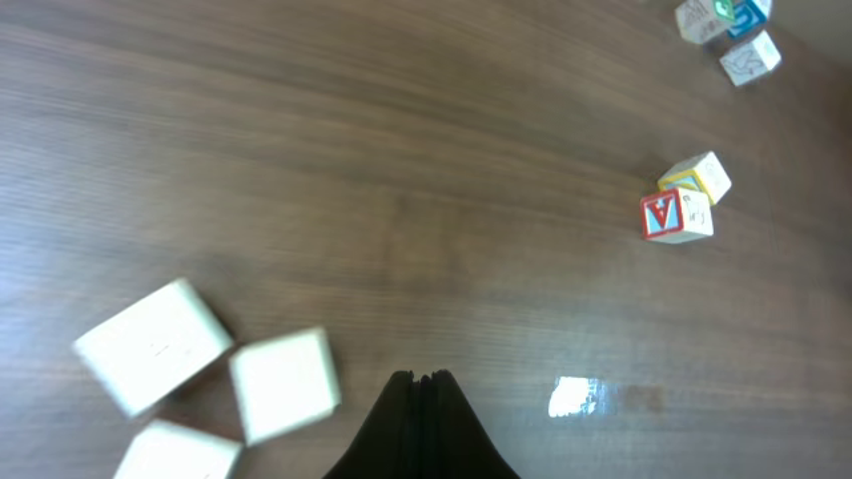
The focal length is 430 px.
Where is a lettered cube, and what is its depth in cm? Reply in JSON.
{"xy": [675, 208], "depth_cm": 27.5}
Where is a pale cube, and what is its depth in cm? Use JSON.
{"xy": [752, 59], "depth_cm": 37.3}
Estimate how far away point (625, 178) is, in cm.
30.0
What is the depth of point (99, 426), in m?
0.150
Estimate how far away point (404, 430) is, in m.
0.068
